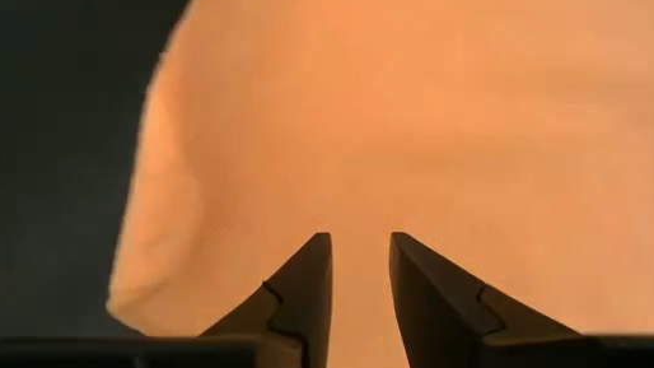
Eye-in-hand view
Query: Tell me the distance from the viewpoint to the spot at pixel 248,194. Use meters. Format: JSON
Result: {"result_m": 0.161}
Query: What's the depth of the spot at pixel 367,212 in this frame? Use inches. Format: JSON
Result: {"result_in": 6.5}
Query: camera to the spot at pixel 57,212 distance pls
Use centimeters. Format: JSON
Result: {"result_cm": 15.4}
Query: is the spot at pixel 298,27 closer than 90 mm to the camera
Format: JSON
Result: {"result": false}
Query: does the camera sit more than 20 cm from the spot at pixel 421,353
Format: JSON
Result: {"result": false}
